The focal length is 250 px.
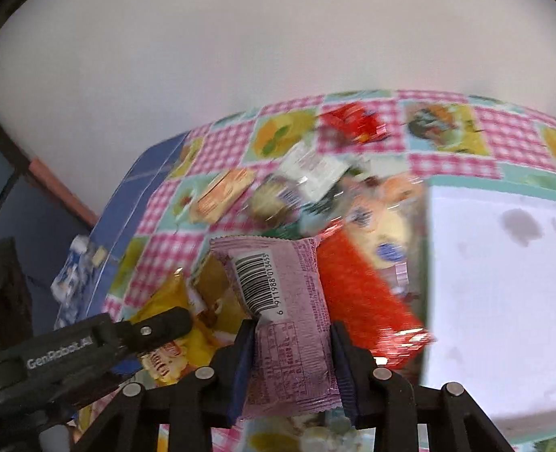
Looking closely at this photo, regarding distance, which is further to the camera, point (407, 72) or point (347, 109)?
point (407, 72)

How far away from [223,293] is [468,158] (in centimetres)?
33.4

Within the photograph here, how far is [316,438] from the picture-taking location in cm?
13.9

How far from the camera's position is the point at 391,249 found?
0.564 ft

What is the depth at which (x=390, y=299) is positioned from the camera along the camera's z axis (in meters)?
0.150

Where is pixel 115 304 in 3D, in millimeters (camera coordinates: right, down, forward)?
(-263, 115, 320)

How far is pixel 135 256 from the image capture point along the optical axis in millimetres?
363

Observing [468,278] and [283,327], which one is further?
[468,278]

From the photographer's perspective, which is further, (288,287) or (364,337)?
(364,337)

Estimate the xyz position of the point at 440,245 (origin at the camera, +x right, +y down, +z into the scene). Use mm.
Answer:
(147, 13, 190)

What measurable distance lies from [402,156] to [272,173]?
16.6 centimetres

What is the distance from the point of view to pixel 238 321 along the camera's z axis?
228 millimetres

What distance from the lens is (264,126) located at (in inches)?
16.32

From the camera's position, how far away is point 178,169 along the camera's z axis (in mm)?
472

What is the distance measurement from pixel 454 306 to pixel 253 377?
0.551ft

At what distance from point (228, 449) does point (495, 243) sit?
0.314 metres

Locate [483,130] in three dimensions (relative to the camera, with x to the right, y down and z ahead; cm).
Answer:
(28.5, -15.0, 24.4)

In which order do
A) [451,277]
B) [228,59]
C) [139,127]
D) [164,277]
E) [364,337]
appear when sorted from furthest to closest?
[139,127], [228,59], [164,277], [451,277], [364,337]

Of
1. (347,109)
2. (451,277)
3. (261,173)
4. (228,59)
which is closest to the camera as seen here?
(451,277)

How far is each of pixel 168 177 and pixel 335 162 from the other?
0.346 metres

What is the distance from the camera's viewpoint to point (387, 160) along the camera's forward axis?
0.277 m

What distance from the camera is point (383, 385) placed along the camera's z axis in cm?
6.1

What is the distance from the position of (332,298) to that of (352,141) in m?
0.231
